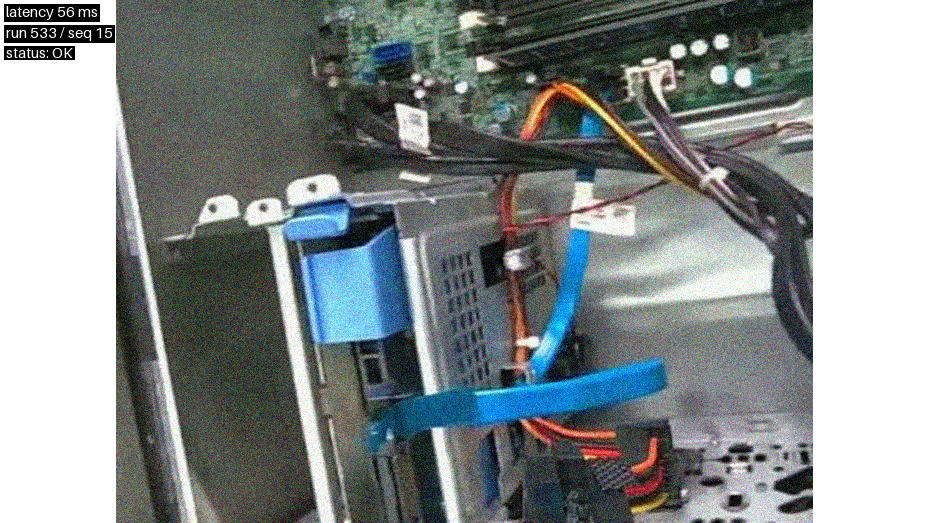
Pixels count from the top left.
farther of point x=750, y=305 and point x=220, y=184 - point x=750, y=305
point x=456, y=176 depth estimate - 287 millimetres
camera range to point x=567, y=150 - 254 millimetres
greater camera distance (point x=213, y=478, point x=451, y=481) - point x=213, y=478
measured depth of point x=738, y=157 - 241 millimetres
